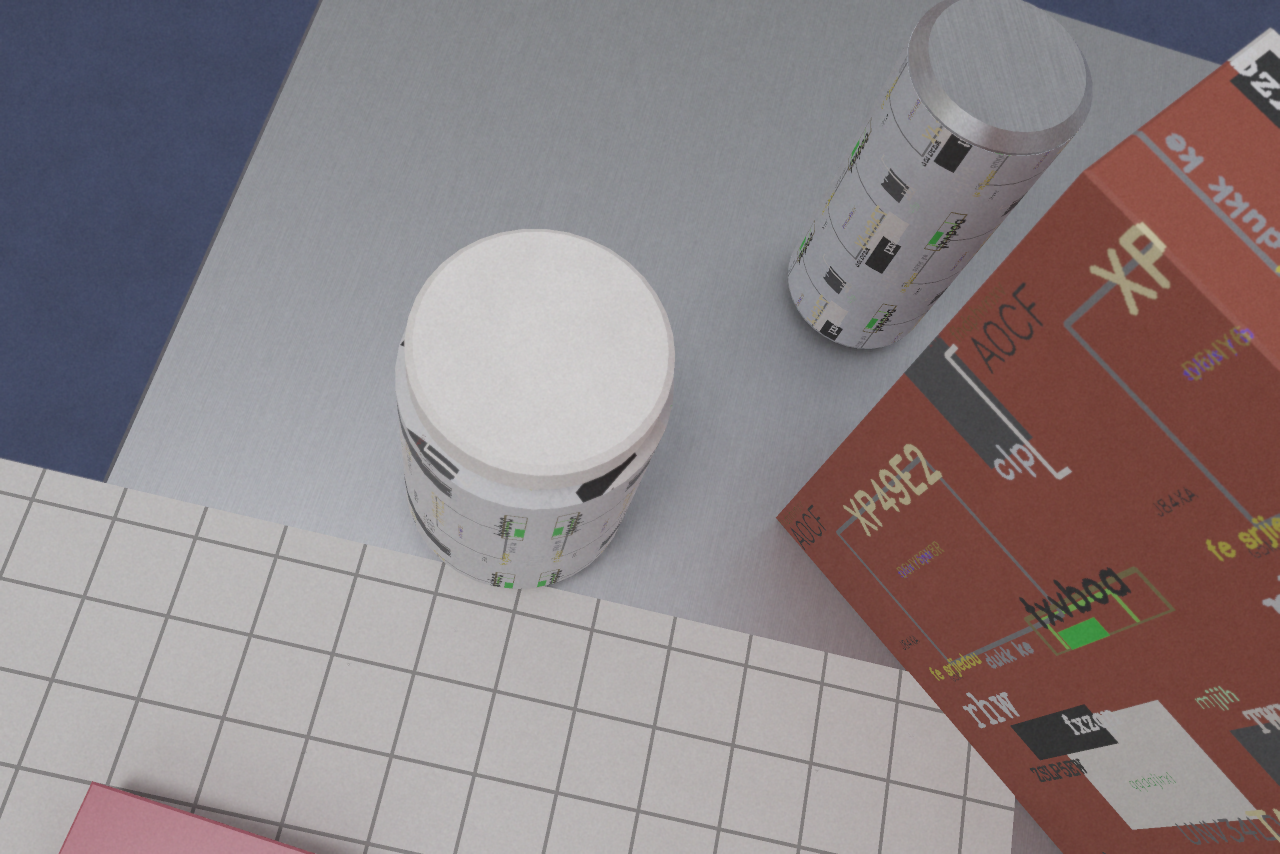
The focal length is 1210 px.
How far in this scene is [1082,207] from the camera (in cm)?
21.9

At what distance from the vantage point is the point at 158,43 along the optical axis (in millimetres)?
1398

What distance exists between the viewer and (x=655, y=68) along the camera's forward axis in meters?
0.473

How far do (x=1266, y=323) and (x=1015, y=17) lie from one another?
0.158m

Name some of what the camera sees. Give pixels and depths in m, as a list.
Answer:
- can (938, 166): 0.335 m

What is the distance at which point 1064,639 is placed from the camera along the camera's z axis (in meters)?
0.310

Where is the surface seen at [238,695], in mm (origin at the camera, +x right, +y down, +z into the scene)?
(-122, 81, 366)

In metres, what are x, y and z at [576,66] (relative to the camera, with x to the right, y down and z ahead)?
(-0.025, -0.140, 0.468)

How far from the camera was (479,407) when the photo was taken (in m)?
0.290

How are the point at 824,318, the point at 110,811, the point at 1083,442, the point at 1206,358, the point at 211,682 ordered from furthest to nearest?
the point at 824,318
the point at 211,682
the point at 110,811
the point at 1083,442
the point at 1206,358

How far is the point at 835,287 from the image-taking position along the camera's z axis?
1.344 ft

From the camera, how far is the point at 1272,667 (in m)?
0.251

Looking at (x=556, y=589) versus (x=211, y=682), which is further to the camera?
(x=556, y=589)

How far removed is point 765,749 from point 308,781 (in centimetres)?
14.1

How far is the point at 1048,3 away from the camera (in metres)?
1.624

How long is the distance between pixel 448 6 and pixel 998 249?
0.766ft

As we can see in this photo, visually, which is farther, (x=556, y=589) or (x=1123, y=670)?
(x=556, y=589)

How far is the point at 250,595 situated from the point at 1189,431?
0.275m
